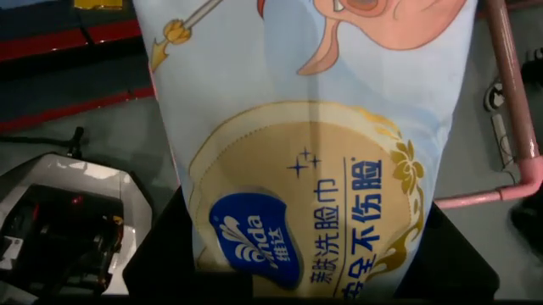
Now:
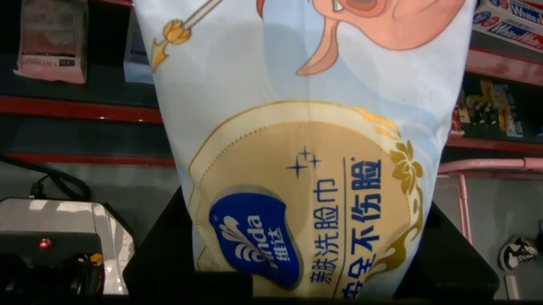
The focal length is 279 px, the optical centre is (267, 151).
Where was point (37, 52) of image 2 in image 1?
out of view
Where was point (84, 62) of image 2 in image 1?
out of view
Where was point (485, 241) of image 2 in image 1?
[465, 89]
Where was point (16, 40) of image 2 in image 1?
out of view
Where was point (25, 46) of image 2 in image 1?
out of view
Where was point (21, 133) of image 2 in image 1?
out of view
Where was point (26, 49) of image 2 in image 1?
out of view
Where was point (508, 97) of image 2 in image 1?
out of view
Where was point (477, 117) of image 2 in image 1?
out of view
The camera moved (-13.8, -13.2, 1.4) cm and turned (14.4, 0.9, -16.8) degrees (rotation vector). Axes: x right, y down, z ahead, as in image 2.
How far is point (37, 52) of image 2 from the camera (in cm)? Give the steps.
Same point in image 1: out of view, so can't triangulate
Estimated depth: about 58.1 cm
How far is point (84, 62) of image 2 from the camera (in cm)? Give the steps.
Same point in image 1: out of view, so can't triangulate
Estimated depth: about 61.4 cm
